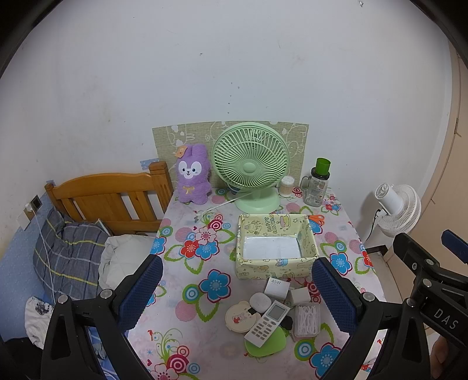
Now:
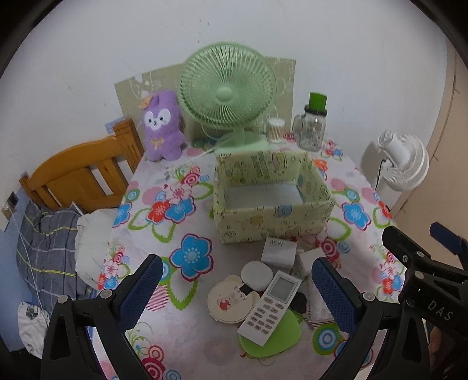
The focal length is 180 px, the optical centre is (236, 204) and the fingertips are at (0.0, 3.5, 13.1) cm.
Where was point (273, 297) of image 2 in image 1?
[270, 317]
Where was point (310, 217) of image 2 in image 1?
[300, 266]
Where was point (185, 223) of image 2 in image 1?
[210, 261]
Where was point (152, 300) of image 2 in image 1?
[184, 314]
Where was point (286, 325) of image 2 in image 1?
[276, 336]
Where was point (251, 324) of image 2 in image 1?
[253, 333]
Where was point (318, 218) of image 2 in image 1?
[307, 267]
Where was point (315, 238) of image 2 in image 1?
[304, 280]
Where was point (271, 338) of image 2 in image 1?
[266, 343]
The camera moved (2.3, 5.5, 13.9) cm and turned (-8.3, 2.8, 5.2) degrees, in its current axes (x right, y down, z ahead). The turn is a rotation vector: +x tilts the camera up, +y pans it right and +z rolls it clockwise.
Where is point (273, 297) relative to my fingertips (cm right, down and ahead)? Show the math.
Same point in image 1: (270, 317)
Lens distortion: too large to triangulate
Depth by eye ≈ 23.8 cm
Right of the camera ≈ 5.5 cm
Down from the camera ≈ 13.7 cm
Offset = (right, down, depth) - fingertips = (5.5, 13.7, 23.8) - (0.0, 3.5, 13.1) = (5.5, 10.2, 10.7) cm
Would the fingertips close on that exact spot? no
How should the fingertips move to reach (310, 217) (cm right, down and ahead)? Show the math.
Same point in image 1: (300, 266)
Lens distortion: too large to triangulate
Depth by eye ≈ 27.6 cm
Right of the camera ≈ 12.1 cm
Down from the camera ≈ 2.1 cm
Offset = (right, down, depth) - fingertips = (12.1, 2.1, 27.6) - (0.0, 3.5, 13.1) = (12.1, -1.4, 14.5) cm
Would the fingertips close on that exact spot? no
